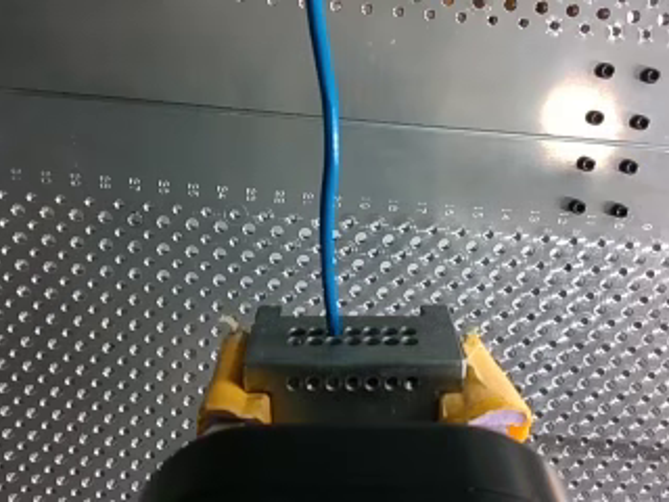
[request] Camera distance of pixel (65, 107)?
(a) 83.0 centimeters
(b) 42.4 centimeters
[reply] (b)
[request] Camera distance of pixel (293, 122)?
(a) 26.2 centimeters
(b) 42.5 centimeters
[reply] (b)
[request] Camera distance of pixel (105, 24)?
(a) 40.9 centimeters
(b) 20.5 centimeters
[reply] (a)
[request] Camera distance of pixel (626, 394)?
(a) 95.0 centimeters
(b) 369.1 centimeters
(c) 187.2 centimeters
(d) 48.2 centimeters
[reply] (d)
[request] Camera distance of pixel (231, 53)?
(a) 41.4 centimeters
(b) 90.3 centimeters
(c) 19.0 centimeters
(d) 197.0 centimeters
[reply] (a)
[request] Camera distance of pixel (582, 80)?
(a) 8.9 centimeters
(b) 41.7 centimeters
(c) 19.3 centimeters
(d) 90.2 centimeters
[reply] (b)
[request] the depth at pixel (638, 237)?
(a) 28.6 centimeters
(b) 44.7 centimeters
[reply] (b)
